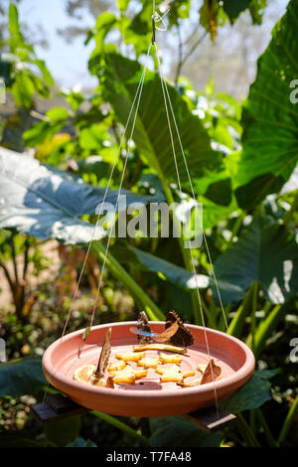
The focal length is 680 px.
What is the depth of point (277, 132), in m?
1.669
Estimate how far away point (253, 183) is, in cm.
177.7
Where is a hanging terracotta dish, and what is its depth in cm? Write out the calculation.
Position in the image: (148, 370)
Edge pixels: (43, 370), (253, 370)
Span in pixels = 253 - 43 = 210 px
Real span ≈ 32.8 cm
Distance = focal length × real span / span in pixels = 680 × 32.8 / 210 = 106.2 cm
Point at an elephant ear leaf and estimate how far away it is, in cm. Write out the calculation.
Position in the image: (159, 128)
Edge pixels: (105, 53), (228, 202)
Span in pixels = √((228 - 105)² + (202 - 53)²) = 193 px
Real span ≈ 48.5 cm
Distance = focal length × real span / span in pixels = 680 × 48.5 / 193 = 170.9 cm
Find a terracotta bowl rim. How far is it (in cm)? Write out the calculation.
Position in the image: (147, 392)
Edge pixels: (44, 369), (252, 369)
Span in pixels = 252 - 44 = 208 px
Real span ≈ 30.8 cm
Distance = focal length × real span / span in pixels = 680 × 30.8 / 208 = 100.7 cm
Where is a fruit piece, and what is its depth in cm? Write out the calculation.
Position in the image: (160, 348)
Edge pixels: (133, 347), (186, 349)
Span in pixels = √((186 - 133)² + (349 - 347)²) = 53 px
Real span ≈ 9.1 cm
Distance = focal length × real span / span in pixels = 680 × 9.1 / 53 = 116.8 cm
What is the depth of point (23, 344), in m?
2.326
